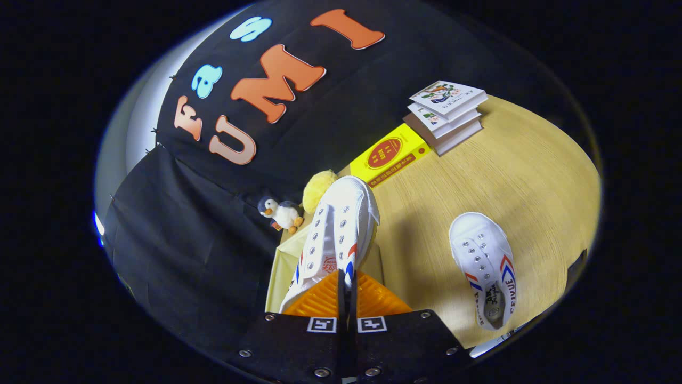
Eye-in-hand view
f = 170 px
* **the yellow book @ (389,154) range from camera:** 19.4 inches
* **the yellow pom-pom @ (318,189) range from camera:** 21.9 inches
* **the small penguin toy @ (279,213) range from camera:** 27.8 inches
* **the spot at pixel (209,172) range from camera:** 34.5 inches
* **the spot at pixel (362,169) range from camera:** 21.7 inches
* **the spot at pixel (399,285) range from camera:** 10.7 inches
